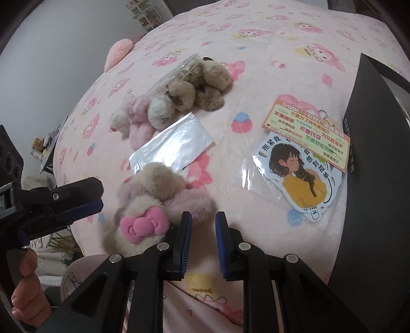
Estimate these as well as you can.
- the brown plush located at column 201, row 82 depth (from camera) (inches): 8.0
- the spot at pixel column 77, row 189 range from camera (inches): 3.3
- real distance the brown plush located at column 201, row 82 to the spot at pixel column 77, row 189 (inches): 8.2
